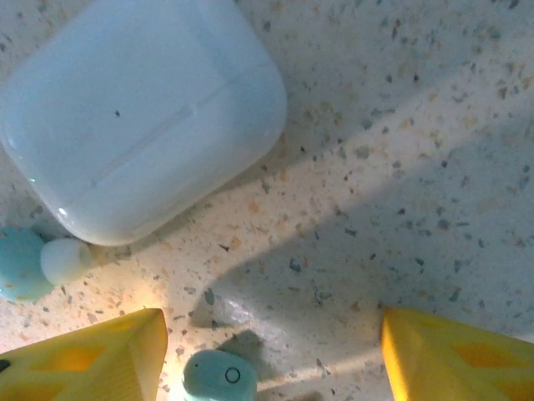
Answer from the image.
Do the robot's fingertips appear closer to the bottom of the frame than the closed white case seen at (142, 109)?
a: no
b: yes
b
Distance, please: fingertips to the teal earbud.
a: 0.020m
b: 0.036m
a
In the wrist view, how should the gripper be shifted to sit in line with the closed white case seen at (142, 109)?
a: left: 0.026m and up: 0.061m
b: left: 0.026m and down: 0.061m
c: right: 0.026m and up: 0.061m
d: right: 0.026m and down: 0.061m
a
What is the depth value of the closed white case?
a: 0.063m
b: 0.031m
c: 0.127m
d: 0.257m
a
